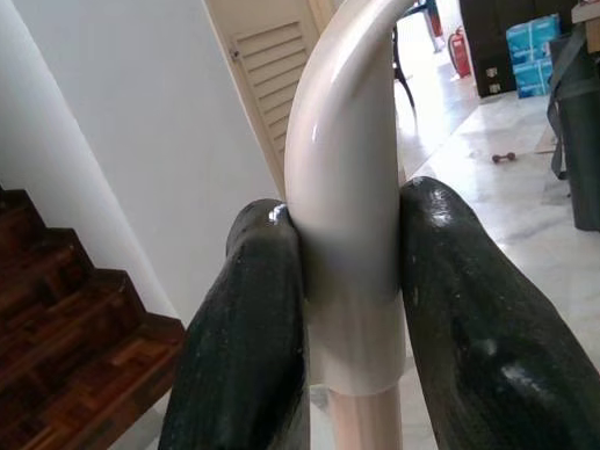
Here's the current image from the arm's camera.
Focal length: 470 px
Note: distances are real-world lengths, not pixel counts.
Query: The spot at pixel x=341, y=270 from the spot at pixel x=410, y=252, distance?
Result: 13mm
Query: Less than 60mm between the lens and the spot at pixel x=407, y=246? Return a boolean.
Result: False
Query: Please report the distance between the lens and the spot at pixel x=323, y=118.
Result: 73mm
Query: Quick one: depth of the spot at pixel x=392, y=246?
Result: 88mm
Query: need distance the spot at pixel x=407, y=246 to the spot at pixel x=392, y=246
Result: 5mm
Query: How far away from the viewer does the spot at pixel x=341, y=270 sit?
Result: 87mm
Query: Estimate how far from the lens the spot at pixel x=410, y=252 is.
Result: 81mm
